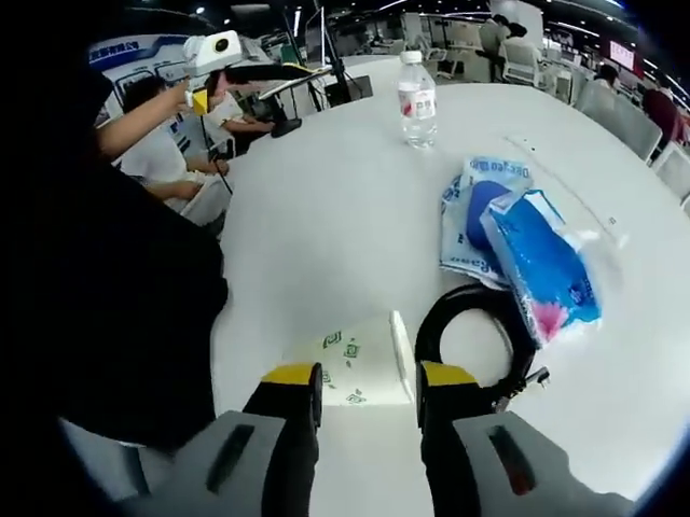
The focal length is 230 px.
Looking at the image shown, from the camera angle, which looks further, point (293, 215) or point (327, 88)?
point (327, 88)

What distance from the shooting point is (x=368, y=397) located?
129 mm

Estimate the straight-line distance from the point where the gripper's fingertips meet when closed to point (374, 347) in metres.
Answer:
0.008

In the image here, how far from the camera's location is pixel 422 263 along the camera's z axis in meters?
0.240

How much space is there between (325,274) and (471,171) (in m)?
0.246

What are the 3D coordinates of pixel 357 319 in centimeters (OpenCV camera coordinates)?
(-0.7, 5.8, 22.1)

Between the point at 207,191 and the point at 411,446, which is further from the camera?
the point at 207,191

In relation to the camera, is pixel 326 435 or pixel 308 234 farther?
pixel 308 234

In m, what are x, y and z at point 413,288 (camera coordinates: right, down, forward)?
(0.049, 0.027, 0.226)

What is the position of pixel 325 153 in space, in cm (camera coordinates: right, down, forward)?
(-8.1, -22.1, 42.6)

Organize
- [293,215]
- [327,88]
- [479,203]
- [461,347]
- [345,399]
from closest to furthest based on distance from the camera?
[345,399] < [461,347] < [479,203] < [293,215] < [327,88]

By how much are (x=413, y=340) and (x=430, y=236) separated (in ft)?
0.402

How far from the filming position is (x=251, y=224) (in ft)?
1.142

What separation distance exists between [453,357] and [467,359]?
0.043ft

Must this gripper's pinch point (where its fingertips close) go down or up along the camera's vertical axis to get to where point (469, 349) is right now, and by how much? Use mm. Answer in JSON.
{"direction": "down", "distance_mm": 24}

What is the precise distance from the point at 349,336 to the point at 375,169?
0.290 meters

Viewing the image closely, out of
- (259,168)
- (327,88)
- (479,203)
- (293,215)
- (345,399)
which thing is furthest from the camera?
(327,88)

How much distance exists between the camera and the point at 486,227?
0.633ft

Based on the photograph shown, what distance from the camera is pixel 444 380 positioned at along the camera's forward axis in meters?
0.085

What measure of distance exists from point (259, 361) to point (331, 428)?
0.352 ft

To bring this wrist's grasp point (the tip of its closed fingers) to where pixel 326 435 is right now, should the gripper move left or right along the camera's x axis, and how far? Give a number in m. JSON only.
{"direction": "left", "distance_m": 0.047}

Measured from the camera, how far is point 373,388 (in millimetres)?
126

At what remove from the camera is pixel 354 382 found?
130 mm

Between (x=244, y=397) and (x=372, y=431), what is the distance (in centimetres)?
14.4

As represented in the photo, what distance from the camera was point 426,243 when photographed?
25.2 centimetres

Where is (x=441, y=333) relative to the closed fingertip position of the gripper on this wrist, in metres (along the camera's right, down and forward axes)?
(0.057, 0.009, 0.062)

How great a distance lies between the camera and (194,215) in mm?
804
